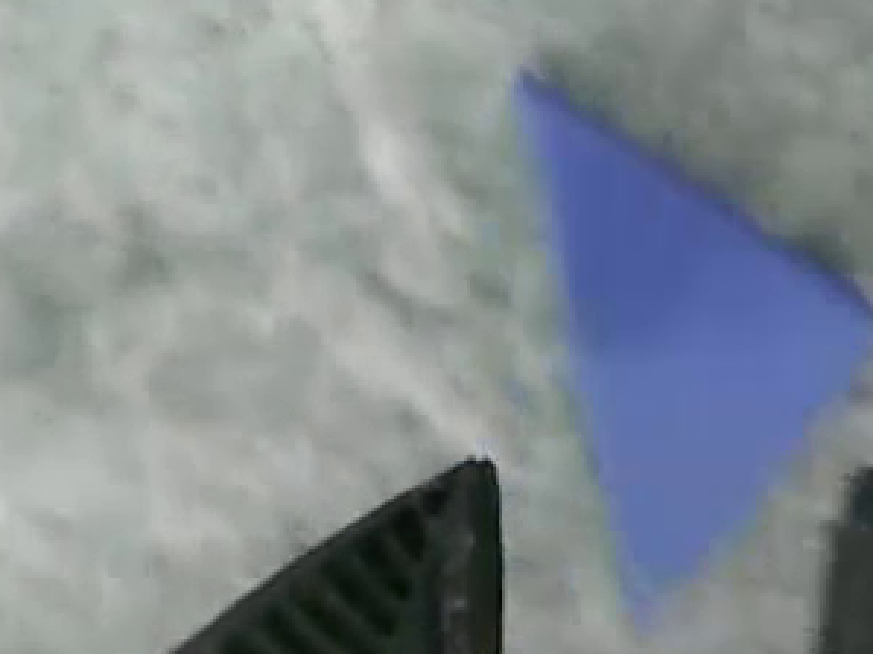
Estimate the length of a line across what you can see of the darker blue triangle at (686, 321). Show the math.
Real size ≈ 3.3 cm
Endpoints: (569, 347), (857, 284)
Size in pixels = √((857 - 569)² + (347 - 284)²) = 295 px
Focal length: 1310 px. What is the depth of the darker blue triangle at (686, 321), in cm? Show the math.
Depth = focal length × real size / size in pixels = 1310 × 3.3 / 295 = 14.7 cm
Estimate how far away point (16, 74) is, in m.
0.140
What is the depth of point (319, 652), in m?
0.100
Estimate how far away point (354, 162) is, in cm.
14.4
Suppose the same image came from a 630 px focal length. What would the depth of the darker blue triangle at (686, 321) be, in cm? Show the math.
Depth = focal length × real size / size in pixels = 630 × 3.3 / 295 = 7.0 cm
